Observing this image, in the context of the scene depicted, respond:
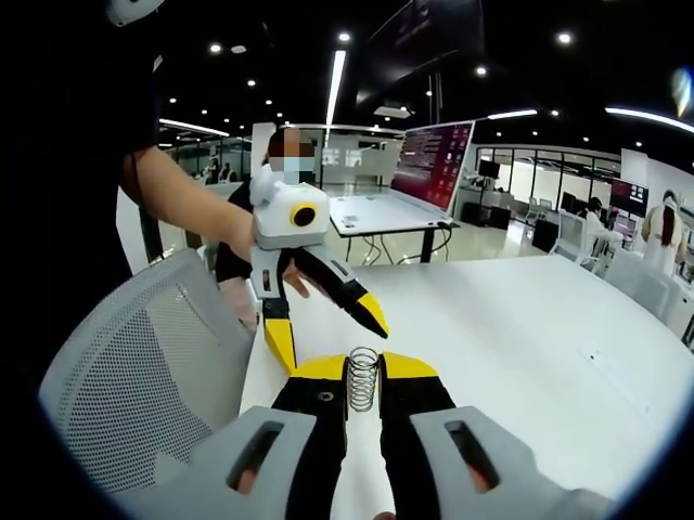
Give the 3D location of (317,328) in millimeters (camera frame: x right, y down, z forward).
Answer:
(-66, 122, 367)

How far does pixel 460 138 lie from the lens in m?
0.44

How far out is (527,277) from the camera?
56.4cm

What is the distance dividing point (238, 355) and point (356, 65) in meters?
4.23

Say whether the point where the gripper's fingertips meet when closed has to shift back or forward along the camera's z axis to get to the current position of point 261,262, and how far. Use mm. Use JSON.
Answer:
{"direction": "forward", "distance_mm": 88}

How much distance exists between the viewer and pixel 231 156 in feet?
15.92

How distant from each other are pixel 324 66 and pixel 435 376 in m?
4.38

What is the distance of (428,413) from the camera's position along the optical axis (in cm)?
5.5

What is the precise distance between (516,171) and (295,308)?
21.708 ft

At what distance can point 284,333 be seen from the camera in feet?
0.57

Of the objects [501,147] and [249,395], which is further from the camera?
[501,147]

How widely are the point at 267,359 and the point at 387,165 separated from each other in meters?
5.89

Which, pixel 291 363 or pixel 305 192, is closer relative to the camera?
pixel 291 363

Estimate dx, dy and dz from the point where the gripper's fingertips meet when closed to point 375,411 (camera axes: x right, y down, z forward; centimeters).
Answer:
(1.8, 11.9, 9.8)

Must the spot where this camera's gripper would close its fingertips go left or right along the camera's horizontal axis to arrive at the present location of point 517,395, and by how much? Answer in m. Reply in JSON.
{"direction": "right", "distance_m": 0.220}

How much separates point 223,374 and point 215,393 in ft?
0.11

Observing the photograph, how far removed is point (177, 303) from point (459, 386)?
1.226 feet

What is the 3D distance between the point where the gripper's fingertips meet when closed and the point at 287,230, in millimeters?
144

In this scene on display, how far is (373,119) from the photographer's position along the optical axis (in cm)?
514.5

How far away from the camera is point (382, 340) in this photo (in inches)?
13.62

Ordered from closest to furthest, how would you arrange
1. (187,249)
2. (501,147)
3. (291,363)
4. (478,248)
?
1. (291,363)
2. (187,249)
3. (478,248)
4. (501,147)

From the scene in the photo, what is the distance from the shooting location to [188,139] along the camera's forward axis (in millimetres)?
4238

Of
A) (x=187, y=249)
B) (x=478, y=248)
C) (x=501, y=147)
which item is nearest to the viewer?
(x=187, y=249)

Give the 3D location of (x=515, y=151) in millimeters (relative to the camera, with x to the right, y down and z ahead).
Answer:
(4233, -2798, 4580)

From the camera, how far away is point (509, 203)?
4715 millimetres

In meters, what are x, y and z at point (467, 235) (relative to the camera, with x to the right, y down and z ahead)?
(2.065, -0.380, 3.918)
